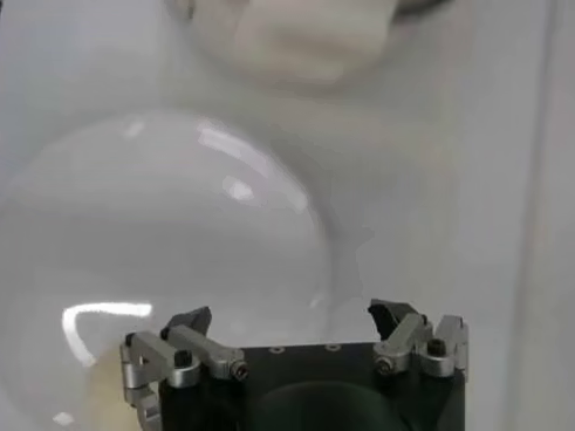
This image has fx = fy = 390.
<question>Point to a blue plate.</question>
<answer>I can't see the blue plate here.</answer>
